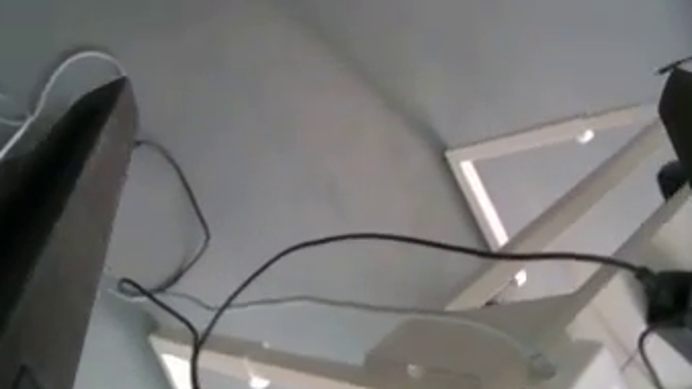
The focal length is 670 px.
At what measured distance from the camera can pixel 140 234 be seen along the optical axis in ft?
3.506

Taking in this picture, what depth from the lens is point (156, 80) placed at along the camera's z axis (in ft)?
3.647

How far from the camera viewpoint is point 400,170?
4.557ft

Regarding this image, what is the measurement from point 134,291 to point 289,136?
0.392 m

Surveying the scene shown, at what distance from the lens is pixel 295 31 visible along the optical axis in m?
1.279

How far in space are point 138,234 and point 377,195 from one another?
48.9 centimetres

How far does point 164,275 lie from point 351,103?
0.500 metres

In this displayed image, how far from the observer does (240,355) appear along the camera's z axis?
0.789m

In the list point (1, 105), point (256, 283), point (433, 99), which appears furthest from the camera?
point (433, 99)

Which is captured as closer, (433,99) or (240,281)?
(240,281)

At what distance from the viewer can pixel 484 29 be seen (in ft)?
5.172

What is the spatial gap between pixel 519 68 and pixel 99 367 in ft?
3.786

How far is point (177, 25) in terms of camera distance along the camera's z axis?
1.145m

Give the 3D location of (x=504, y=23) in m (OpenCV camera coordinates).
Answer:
(0.392, -0.424, 1.621)

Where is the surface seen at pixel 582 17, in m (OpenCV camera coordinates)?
(0.650, -0.488, 1.798)

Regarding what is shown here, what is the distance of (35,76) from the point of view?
3.308 ft

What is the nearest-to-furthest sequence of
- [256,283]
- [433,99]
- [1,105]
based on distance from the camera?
[1,105] < [256,283] < [433,99]

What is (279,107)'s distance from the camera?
1.239 meters

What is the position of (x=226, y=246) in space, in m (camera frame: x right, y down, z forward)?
(-0.205, 0.087, 1.152)

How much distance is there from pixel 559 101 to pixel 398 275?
69.3cm

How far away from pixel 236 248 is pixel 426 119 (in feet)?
1.736

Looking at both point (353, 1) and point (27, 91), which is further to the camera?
point (353, 1)

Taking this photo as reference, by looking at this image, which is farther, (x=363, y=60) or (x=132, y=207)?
(x=363, y=60)
